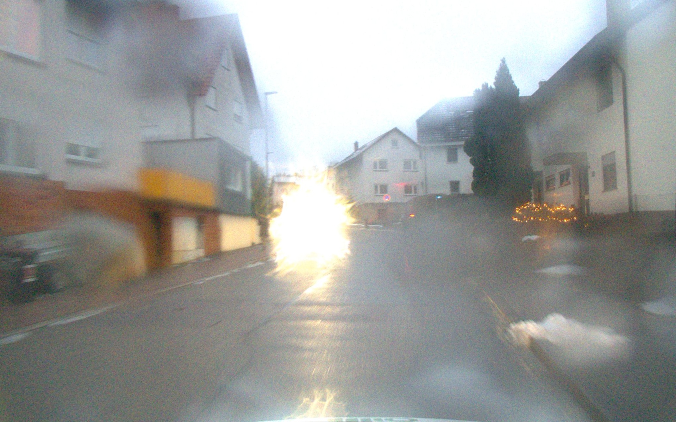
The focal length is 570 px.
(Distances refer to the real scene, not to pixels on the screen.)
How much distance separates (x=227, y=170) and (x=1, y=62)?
11539 millimetres

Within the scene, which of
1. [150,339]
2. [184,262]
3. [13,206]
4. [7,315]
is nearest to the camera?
[150,339]

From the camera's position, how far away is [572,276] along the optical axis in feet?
37.3

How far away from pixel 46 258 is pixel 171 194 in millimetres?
7672

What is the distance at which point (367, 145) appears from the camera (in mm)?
70668

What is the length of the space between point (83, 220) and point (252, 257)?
20.5 feet

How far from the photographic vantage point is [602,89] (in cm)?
2103

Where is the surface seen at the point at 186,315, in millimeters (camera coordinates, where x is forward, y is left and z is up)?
(8846, 2442, -1597)

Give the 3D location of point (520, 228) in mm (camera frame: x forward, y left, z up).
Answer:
(20090, -6245, -701)

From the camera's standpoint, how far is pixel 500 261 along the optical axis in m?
15.5

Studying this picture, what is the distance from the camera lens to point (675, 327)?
21.5 ft

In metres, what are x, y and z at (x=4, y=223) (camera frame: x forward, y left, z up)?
(12.80, 7.65, -0.34)

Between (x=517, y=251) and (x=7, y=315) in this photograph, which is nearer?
(x=7, y=315)

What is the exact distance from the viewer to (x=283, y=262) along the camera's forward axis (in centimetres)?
1864

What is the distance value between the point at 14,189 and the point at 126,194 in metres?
5.45

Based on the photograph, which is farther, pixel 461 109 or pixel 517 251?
pixel 461 109

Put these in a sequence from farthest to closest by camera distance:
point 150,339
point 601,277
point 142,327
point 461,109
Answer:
point 461,109 > point 601,277 > point 142,327 > point 150,339

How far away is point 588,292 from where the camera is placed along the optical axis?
9493mm

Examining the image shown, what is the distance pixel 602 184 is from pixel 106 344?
62.0ft

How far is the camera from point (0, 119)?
42.5 feet

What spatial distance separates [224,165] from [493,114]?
1212 centimetres

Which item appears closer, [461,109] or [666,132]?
[666,132]

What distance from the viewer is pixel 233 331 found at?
24.6ft
